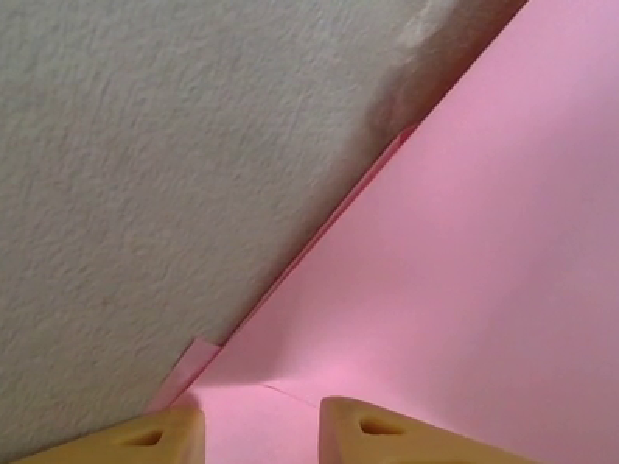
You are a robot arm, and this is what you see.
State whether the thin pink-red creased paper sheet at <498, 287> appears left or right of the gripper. right
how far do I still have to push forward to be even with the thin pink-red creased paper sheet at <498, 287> 4.3 cm
